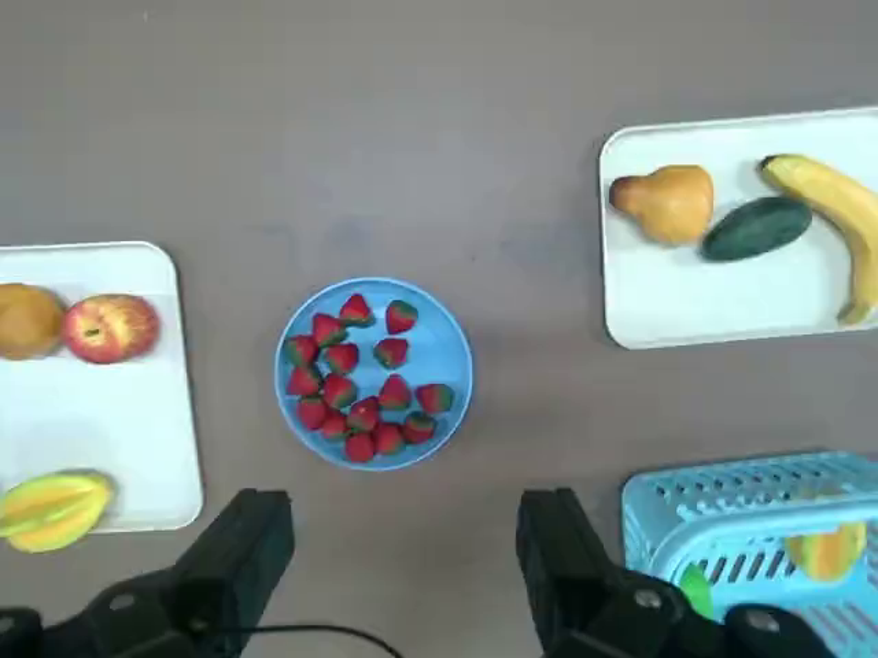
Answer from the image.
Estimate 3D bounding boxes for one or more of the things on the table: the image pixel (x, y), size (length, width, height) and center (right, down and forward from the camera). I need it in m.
blue plate: [439, 351], [0.196, 0.192, 0.021], [-0.065, 0.045, 0.545] m

